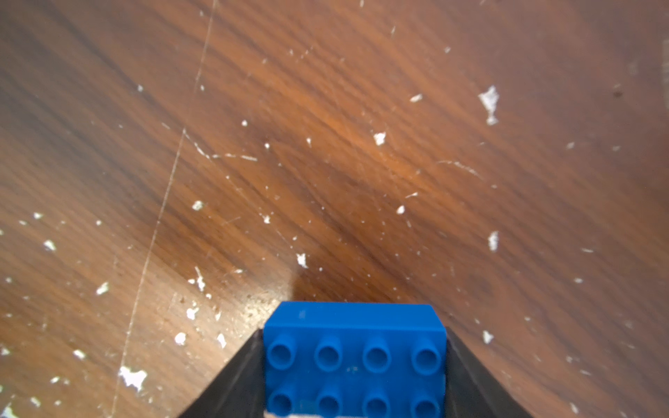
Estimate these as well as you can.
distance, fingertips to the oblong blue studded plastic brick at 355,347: 0.9 inches
